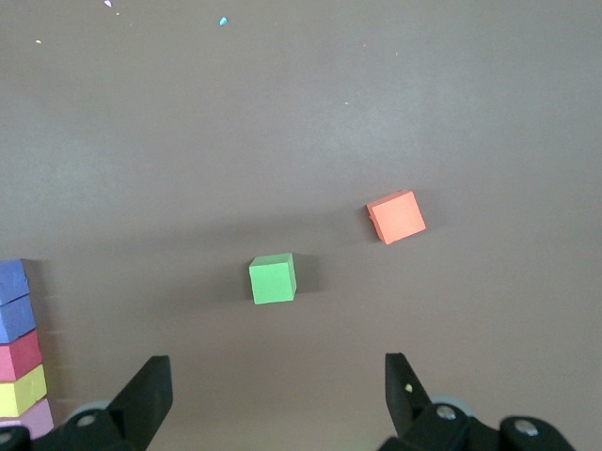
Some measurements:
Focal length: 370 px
Operator: How far off is the green cube located at column 273, row 279 from whoever took this picture?
Robot: 54.3 cm
Operator: Which is at less depth: the spot at column 108, row 416 or the orange block located at column 396, row 216?
Robot: the spot at column 108, row 416
Operator: Give me the range from the camera to the spot at column 369, row 338.
Robot: 61.1 cm
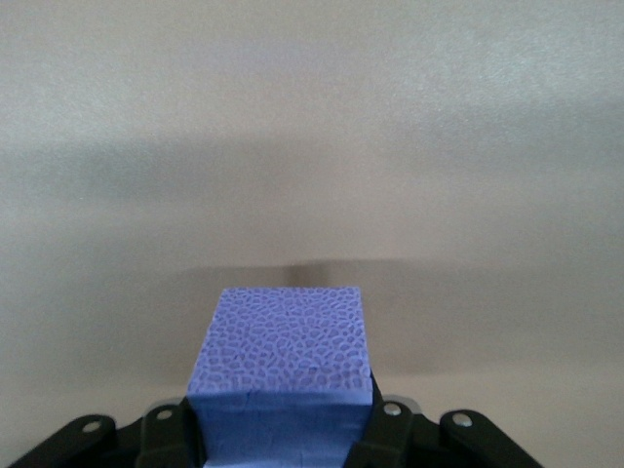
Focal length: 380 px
Operator: How far off is the spot at column 398, row 235 from whoever took this picture?
Robot: 20.4 cm
Operator: Which is at less depth: the spot at column 560, row 374 or the spot at column 214, row 124?
Robot: the spot at column 214, row 124
Operator: Give me the range from the camera to the purple block located at column 283, row 355.
Robot: 12.7 cm
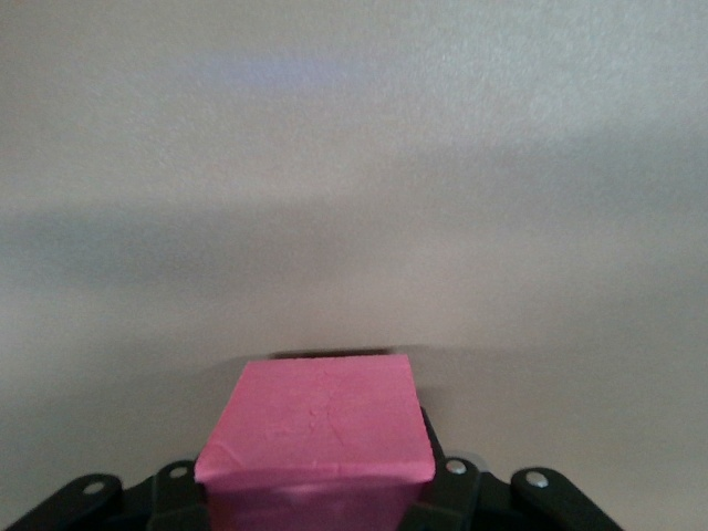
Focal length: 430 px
Operator: How far off is the deep pink block located at column 315, row 427 from whoever took this picture?
Robot: 11.8 cm
Operator: Give me the range from the camera to the spot at column 17, row 189.
Robot: 15.5 cm
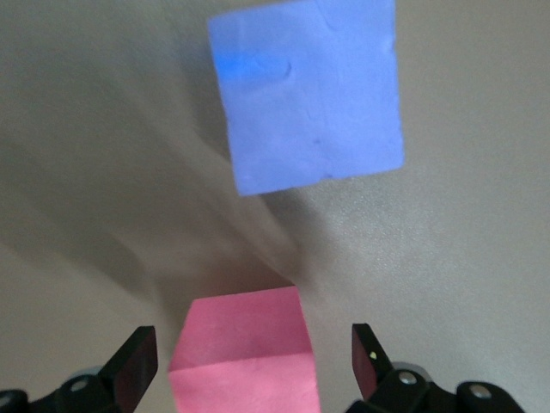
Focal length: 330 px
Operator: How far off is the pink block located at column 246, row 352 from whoever took this picture?
Robot: 13.7 cm
Operator: Give me the range from the camera to the spot at column 183, row 248.
Robot: 17.9 cm
